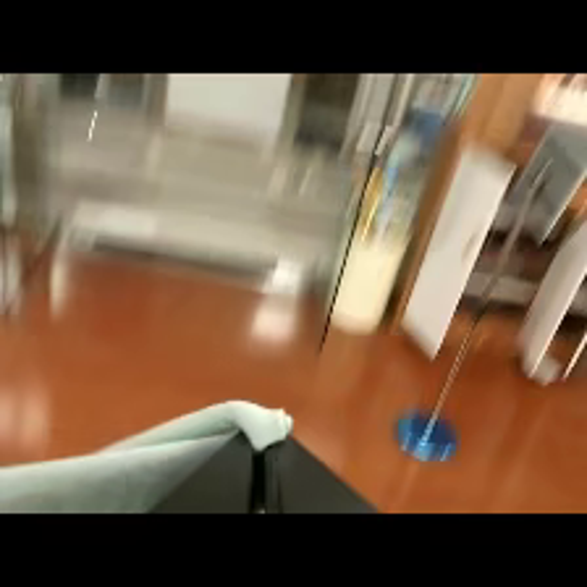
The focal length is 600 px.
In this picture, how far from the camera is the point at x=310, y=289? 1403 mm.
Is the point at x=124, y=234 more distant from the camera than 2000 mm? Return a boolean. false
